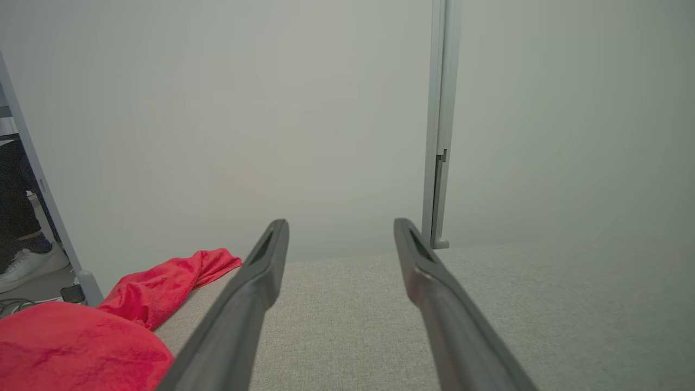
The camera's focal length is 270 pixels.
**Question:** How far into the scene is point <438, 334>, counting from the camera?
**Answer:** Roughly 2.6 in from the viewpoint.

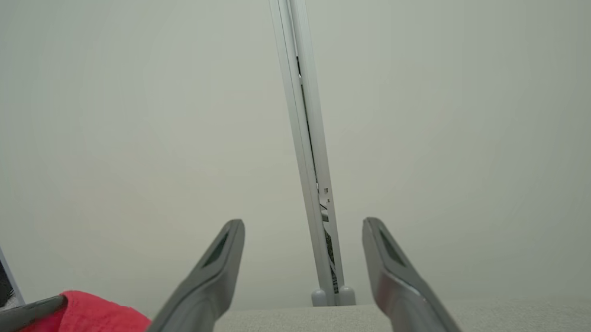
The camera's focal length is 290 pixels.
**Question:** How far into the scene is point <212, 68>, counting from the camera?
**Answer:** Roughly 25.4 in from the viewpoint.

